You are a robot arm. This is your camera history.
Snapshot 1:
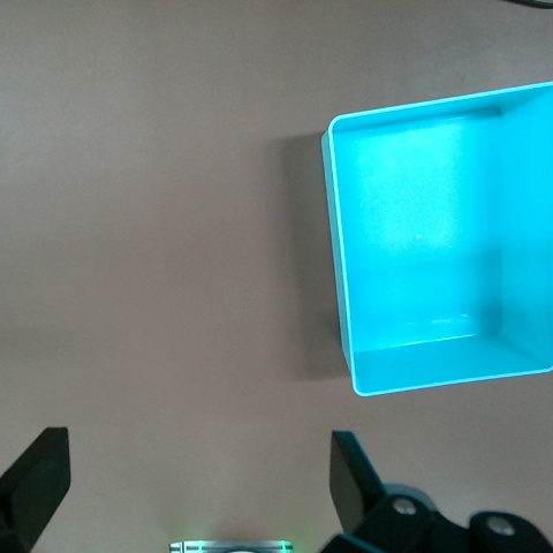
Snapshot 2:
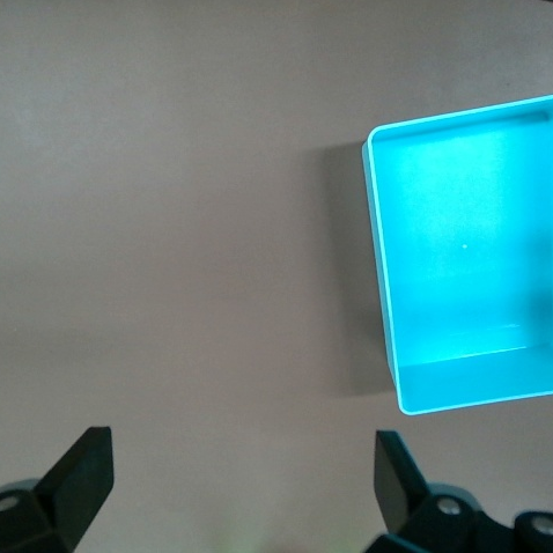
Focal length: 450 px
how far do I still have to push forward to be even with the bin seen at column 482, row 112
approximately 29.6cm
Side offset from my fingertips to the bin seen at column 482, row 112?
21.7cm right
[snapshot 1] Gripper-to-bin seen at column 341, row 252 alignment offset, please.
13.5cm right, 4.9cm up
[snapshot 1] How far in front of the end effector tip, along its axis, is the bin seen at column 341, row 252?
approximately 34.1cm
